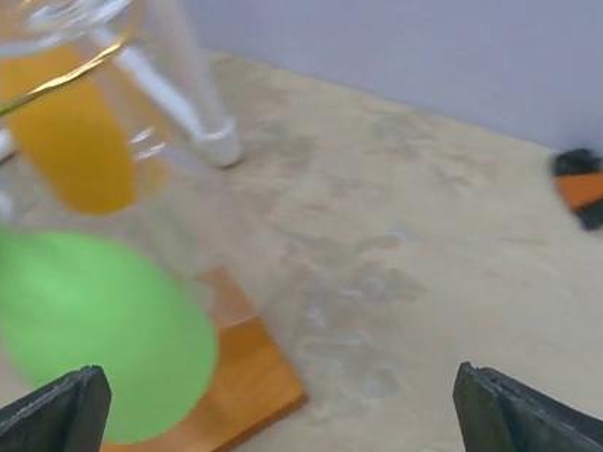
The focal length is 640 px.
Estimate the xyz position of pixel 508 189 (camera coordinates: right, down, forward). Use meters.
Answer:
(0.178, -0.031, 0.551)

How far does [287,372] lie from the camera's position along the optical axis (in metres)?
0.47

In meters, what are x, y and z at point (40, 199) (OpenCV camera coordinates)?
(-0.266, -0.027, 0.641)

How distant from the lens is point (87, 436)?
0.413 feet

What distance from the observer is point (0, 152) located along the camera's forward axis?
67.1 centimetres

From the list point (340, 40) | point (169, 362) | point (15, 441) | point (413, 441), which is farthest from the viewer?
point (340, 40)

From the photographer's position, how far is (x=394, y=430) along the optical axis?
452 mm

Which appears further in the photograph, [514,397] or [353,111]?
[353,111]

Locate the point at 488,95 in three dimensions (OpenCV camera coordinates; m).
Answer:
(0.165, -0.115, 0.568)

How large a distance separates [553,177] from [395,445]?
0.871ft

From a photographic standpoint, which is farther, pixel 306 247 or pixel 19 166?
pixel 19 166

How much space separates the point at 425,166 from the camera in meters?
0.58

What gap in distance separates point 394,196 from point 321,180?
0.07 metres

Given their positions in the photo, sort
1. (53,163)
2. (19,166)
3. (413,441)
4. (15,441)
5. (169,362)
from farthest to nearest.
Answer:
(19,166) → (413,441) → (53,163) → (169,362) → (15,441)

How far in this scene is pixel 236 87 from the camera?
684 millimetres

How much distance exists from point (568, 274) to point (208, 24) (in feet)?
1.49

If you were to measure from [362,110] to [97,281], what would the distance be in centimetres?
41.7

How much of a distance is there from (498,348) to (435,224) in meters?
0.12

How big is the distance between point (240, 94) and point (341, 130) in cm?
12.6

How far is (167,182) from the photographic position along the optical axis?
1.000 ft

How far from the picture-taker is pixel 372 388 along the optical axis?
47.2cm

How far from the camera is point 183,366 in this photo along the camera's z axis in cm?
29.7

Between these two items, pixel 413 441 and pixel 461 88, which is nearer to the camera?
pixel 413 441
